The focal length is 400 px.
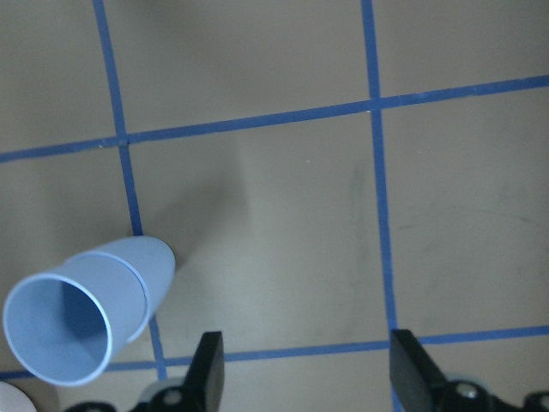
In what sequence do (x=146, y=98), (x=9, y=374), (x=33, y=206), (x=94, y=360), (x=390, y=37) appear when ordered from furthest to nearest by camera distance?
(x=9, y=374) > (x=33, y=206) > (x=146, y=98) > (x=390, y=37) > (x=94, y=360)

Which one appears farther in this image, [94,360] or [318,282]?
[318,282]

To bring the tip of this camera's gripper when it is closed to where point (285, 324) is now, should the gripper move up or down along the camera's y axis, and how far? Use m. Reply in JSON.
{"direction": "down", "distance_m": 0.063}

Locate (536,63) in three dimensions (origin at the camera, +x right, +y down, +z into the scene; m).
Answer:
(0.230, -0.127, 0.351)

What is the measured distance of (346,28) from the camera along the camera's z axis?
35.7 centimetres

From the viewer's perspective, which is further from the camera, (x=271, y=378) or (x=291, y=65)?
(x=271, y=378)

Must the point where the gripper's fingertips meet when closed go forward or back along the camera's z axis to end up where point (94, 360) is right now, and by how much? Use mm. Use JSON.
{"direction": "forward", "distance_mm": 126}

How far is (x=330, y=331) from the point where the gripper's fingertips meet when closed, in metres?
0.258

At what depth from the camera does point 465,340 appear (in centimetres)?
39.6

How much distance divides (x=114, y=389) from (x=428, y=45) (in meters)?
0.469

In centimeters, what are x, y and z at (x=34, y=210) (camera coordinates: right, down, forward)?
(-24.6, 0.5, 40.5)

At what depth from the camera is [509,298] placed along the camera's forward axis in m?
0.387

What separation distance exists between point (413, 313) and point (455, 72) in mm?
231

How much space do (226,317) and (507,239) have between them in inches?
11.21

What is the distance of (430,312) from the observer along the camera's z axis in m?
0.394

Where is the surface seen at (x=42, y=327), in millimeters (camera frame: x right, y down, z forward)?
(-173, 90, 295)

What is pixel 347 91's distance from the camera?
1.199 ft

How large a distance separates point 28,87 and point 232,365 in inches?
13.55

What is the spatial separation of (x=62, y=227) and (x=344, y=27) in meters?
0.337

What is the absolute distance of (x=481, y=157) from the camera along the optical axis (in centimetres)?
36.7

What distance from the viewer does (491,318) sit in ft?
1.283

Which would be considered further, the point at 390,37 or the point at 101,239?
the point at 101,239

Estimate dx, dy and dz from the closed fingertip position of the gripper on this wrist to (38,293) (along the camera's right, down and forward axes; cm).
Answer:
(-18.5, 0.6, 12.9)

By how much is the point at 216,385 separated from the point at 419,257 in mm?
297

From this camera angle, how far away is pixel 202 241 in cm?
39.8

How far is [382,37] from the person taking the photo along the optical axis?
35.6 cm

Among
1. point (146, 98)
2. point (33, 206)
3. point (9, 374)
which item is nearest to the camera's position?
point (146, 98)
